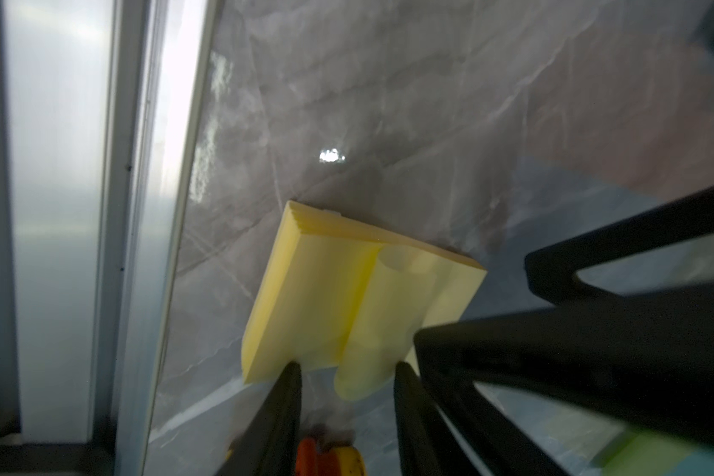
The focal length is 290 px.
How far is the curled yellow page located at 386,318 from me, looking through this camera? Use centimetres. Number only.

9

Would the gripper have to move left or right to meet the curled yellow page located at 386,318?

right

